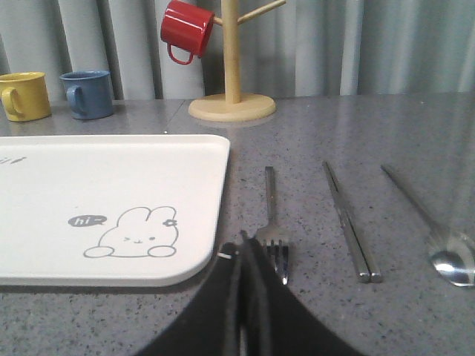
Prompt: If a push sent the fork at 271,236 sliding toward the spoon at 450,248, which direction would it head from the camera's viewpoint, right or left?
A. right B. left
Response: A.

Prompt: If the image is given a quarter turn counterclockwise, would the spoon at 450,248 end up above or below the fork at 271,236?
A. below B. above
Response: B.

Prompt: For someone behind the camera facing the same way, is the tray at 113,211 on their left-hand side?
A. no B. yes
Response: B.

